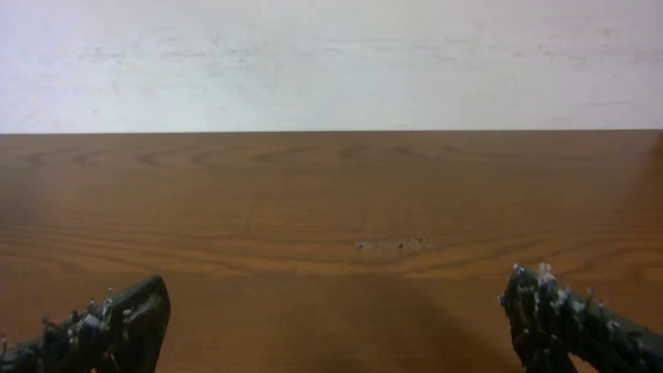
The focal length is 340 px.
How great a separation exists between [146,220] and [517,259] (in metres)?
0.413

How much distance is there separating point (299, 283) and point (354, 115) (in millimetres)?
363

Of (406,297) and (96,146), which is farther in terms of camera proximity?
(96,146)

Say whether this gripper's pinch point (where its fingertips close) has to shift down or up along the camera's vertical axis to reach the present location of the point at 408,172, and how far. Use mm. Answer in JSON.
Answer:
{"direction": "up", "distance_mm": 52}

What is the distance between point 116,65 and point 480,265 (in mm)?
637

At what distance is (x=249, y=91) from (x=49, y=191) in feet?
1.075

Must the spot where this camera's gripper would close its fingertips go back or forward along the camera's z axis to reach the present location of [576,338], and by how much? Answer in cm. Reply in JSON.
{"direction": "back", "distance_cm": 2.7}

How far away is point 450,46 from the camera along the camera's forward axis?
1.745 ft

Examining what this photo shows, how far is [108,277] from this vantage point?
32.6 centimetres

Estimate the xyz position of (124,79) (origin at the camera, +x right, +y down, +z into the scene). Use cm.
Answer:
(-35.7, -18.5, 58.6)

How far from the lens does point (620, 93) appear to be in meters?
0.553

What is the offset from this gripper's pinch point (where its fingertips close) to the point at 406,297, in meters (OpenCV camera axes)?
(0.069, 0.065, 0.200)

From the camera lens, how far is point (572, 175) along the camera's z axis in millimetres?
456

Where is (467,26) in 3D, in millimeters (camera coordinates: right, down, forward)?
(216, -245, 516)

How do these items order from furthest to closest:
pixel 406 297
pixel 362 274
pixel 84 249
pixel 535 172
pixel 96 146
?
pixel 96 146 → pixel 535 172 → pixel 84 249 → pixel 362 274 → pixel 406 297

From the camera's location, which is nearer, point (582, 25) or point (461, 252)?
point (461, 252)

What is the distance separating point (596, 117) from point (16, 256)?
33.33 inches

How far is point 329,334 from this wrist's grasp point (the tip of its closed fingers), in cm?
19.2

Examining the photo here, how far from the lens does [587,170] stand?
1.527 feet

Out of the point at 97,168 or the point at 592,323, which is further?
the point at 97,168

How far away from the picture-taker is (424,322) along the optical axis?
0.273 meters

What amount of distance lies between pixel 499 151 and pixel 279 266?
1.288 ft

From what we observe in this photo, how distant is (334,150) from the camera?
0.544 meters

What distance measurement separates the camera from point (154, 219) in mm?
404

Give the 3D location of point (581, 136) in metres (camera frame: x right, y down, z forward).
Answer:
(0.427, -0.081, 0.561)

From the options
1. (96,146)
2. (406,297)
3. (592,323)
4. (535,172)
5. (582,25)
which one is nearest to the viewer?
(592,323)

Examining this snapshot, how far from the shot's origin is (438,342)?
0.258 m
